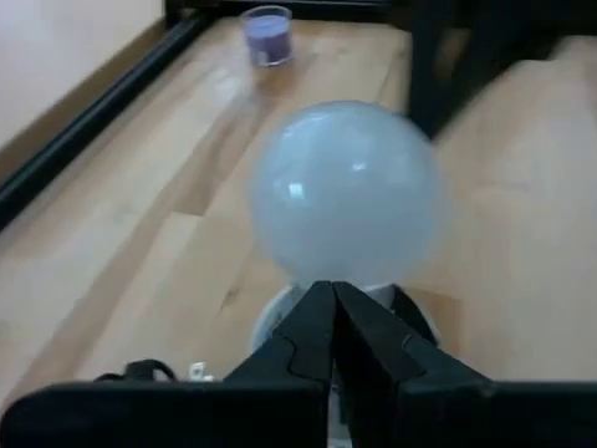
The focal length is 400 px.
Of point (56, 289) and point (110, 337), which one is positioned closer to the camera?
point (110, 337)

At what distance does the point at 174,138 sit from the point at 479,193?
258mm

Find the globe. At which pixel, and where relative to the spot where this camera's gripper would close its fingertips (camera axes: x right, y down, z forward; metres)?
[345, 188], offset (0.005, -0.031, 0.011)

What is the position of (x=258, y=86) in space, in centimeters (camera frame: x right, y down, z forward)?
(-4.1, -13.9, 40.8)

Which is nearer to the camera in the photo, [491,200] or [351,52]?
[491,200]

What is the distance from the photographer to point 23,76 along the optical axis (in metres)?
0.453

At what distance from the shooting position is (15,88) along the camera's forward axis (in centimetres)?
43.7

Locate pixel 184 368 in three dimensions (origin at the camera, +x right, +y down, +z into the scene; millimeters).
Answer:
(-64, 81, 223)

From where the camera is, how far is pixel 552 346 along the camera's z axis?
8.37 inches

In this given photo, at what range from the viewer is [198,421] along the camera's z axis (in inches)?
1.34

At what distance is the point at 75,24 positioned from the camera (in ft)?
1.775

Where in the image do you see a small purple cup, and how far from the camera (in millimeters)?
[266,35], 413 millimeters

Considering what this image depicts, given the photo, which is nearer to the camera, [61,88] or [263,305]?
[263,305]

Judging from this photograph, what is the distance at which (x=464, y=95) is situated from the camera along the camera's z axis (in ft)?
0.460

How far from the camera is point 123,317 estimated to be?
0.247 m

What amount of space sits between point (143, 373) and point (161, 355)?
1.6cm

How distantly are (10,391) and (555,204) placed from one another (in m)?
0.359

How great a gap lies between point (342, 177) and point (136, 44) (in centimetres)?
47.3

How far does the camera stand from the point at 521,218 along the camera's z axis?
27.0 cm
